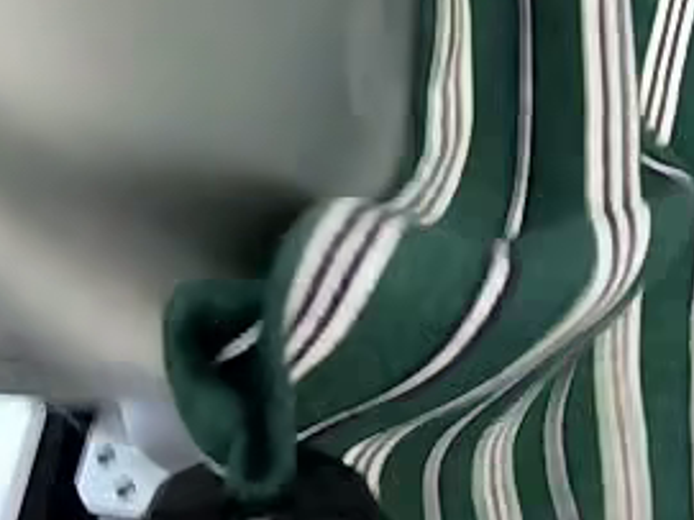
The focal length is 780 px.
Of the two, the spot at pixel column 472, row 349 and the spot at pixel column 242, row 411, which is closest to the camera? spot at pixel column 242, row 411
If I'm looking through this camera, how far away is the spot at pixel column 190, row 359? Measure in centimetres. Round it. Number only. 8
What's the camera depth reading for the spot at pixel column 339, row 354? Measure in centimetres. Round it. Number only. 9
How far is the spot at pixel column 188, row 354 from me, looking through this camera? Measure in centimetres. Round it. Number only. 8
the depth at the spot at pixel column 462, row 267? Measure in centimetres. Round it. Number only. 10
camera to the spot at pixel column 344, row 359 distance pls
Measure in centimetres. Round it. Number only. 9
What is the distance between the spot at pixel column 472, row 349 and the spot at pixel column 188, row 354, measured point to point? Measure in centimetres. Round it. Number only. 4
